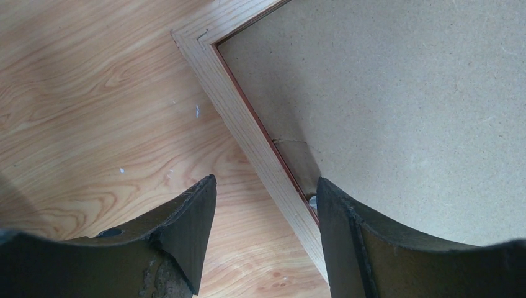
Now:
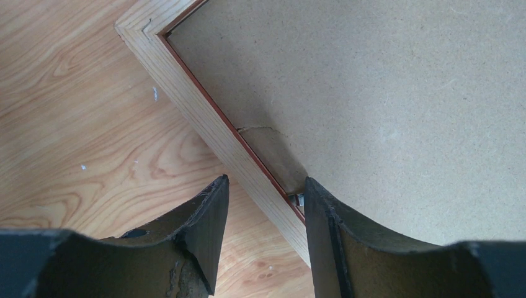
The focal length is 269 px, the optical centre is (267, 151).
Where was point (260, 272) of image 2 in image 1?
[274, 281]
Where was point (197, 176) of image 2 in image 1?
[227, 189]
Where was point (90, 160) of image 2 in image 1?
[129, 165]
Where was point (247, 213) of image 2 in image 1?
[269, 228]
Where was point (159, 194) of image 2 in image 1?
hidden
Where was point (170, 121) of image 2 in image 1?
[208, 137]
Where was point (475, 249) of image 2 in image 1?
on the gripper
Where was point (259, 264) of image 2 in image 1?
[275, 274]
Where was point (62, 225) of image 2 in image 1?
[97, 219]
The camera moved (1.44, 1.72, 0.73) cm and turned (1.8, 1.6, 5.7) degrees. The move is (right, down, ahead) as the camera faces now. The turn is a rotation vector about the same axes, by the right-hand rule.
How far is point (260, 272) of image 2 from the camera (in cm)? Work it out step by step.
Match in image 1: (274, 281)
Lens distortion: small
Corrected for the turn = (274, 281) rotated by (-1.8, -1.6, -5.7) degrees = (280, 290)
Parallax in x = 280 − 260 = 20 px
Pixels from centre = 280 − 267 = 13 px
Depth = (focal length × move right − pixels from centre × move ahead) / parallax = (269 × 1.44 − 13 × 0.73) / 20 = (387.36 − 9.49) / 20 = 377.87 / 20 = 18.9 cm
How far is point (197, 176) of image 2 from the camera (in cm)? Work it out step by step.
Match in image 1: (227, 189)
Lens distortion: small
Corrected for the turn = (227, 189) rotated by (-1.8, -1.6, -5.7) degrees = (224, 202)
Parallax in x = 224 − 197 = 27 px
Pixels from centre = 224 − 267 = -43 px
Depth = (focal length × move right − pixels from centre × move ahead) / parallax = (269 × 1.44 − (-43) × 0.73) / 27 = (387.36 − (-31.39)) / 27 = 418.75 / 27 = 15.5 cm
